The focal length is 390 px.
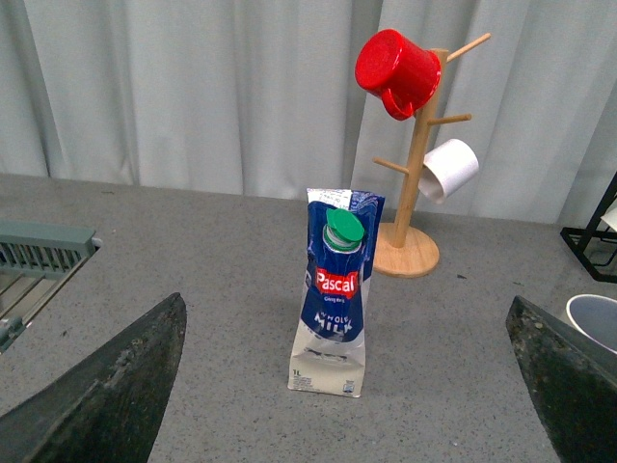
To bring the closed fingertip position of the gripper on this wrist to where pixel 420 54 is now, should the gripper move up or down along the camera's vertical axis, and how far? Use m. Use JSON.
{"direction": "up", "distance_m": 0.214}

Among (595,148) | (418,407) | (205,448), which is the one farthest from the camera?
(595,148)

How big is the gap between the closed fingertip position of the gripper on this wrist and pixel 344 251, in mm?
194

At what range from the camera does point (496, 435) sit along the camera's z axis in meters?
0.368

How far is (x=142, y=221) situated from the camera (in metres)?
0.645

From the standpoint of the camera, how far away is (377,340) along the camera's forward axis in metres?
0.459

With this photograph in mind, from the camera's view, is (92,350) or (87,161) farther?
(87,161)

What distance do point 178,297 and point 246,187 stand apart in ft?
2.174

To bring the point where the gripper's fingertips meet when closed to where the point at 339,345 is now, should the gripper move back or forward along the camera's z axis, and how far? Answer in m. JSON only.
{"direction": "forward", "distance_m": 0.222}

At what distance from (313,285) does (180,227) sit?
1.307 ft

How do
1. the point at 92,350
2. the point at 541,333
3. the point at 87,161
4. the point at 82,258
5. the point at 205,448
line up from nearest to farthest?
the point at 541,333 < the point at 205,448 < the point at 92,350 < the point at 82,258 < the point at 87,161

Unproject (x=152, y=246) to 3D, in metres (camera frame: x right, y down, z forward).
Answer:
(-0.239, 0.013, 0.590)

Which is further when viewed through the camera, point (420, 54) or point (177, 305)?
point (420, 54)

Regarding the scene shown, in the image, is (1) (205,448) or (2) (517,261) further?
(2) (517,261)

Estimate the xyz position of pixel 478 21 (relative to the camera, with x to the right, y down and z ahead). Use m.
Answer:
(0.237, -0.301, 0.532)

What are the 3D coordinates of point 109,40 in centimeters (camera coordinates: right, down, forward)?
(-32.6, -32.2, 62.4)

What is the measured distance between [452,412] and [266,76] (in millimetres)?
546

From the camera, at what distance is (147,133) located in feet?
2.272

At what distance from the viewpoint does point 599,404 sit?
7.2cm

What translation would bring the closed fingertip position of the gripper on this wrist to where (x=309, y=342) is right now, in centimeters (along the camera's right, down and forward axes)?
(-0.9, 7.3, 23.2)

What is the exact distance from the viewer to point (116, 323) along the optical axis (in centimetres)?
45.8

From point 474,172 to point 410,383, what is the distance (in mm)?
300

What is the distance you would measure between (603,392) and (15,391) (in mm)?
479

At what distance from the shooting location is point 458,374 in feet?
1.392

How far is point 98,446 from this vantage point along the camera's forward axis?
66mm

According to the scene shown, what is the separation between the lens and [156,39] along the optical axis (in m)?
0.601

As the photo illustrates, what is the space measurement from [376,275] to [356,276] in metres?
0.276
